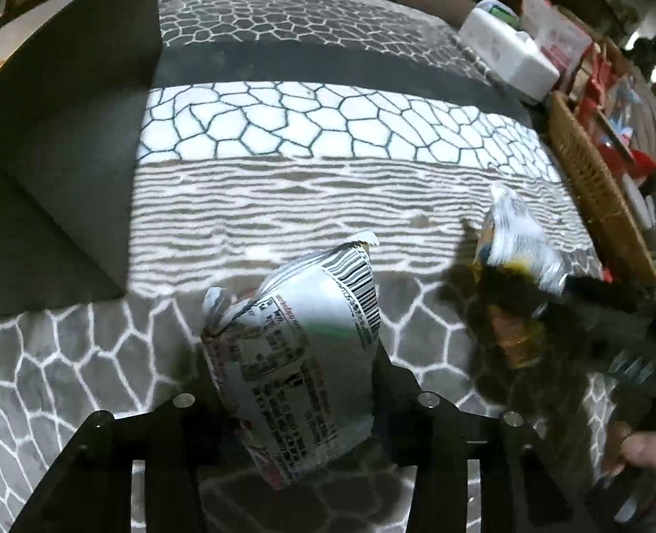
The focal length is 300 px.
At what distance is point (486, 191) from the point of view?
224 millimetres

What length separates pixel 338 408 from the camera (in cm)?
9.4

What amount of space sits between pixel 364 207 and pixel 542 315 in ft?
0.401

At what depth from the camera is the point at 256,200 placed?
0.166 m

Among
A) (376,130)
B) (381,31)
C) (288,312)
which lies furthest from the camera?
(381,31)

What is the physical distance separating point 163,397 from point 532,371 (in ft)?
0.764

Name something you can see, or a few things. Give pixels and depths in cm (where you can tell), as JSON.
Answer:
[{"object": "wicker basket", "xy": [595, 187]}, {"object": "patterned blanket", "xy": [307, 120], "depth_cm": 20.4}]

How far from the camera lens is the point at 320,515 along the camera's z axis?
10.8 centimetres

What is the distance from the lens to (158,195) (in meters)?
0.152

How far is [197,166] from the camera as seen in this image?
0.544 feet

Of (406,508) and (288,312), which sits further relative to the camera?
(406,508)

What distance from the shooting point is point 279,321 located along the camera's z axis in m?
0.084

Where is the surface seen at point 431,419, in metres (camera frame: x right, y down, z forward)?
(0.029, 0.042, 0.071)

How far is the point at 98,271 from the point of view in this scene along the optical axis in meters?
0.098

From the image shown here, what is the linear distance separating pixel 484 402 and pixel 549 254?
0.096 m

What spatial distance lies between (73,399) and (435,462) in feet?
0.531

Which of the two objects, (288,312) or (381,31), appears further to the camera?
(381,31)

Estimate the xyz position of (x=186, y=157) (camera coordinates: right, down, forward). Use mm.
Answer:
(-90, -71, 167)
